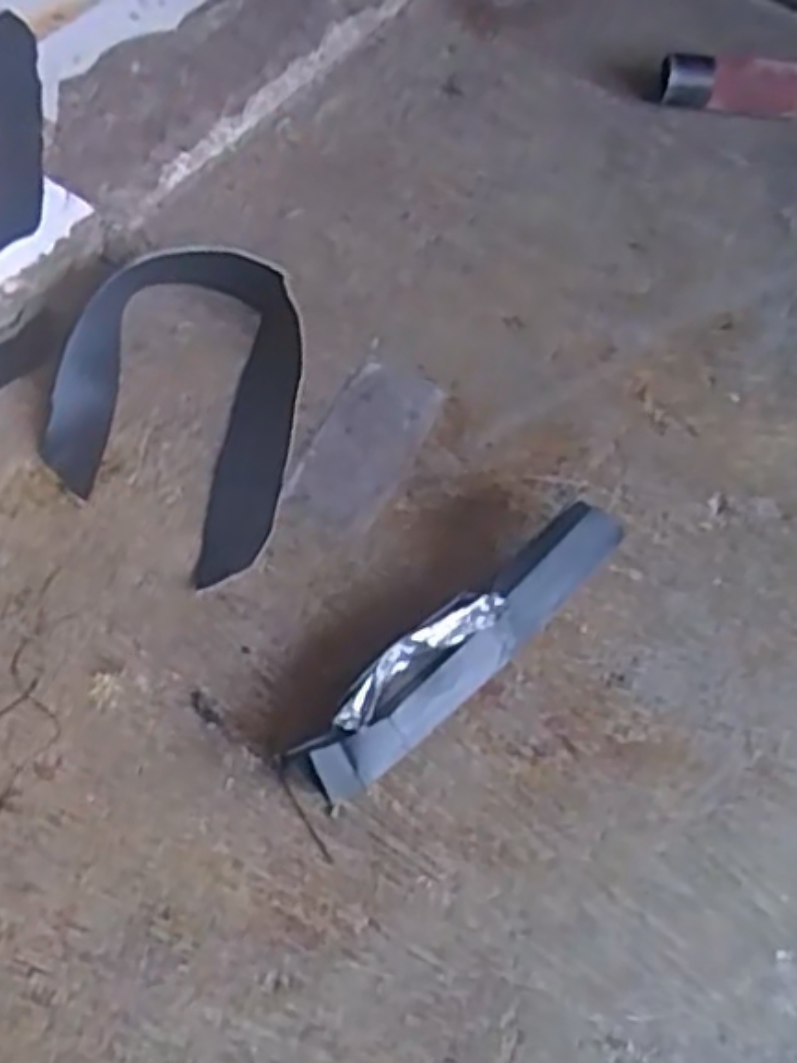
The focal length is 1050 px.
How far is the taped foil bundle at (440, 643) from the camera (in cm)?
48.1
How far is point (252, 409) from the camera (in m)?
0.534
